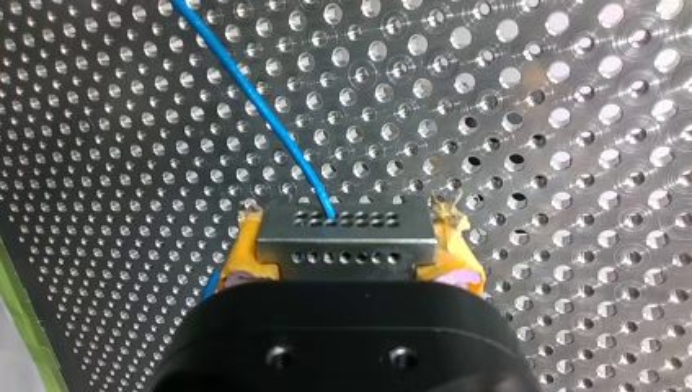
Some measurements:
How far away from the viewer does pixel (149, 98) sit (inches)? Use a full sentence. The camera sees pixel (149, 98) at a depth of 12.7 inches.
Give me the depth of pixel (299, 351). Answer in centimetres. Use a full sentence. Pixel (299, 351) has a depth from the camera of 7.7 centimetres.
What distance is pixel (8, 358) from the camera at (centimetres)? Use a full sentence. The distance between the lens and pixel (8, 358) is 54.1 centimetres.
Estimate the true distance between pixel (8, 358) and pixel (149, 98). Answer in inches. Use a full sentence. The real-world distance between pixel (8, 358) and pixel (149, 98) is approximately 15.9 inches.
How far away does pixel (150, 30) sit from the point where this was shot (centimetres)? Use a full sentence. The distance between the lens and pixel (150, 30) is 30.2 centimetres.
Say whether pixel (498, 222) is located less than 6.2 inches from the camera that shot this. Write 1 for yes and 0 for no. 0
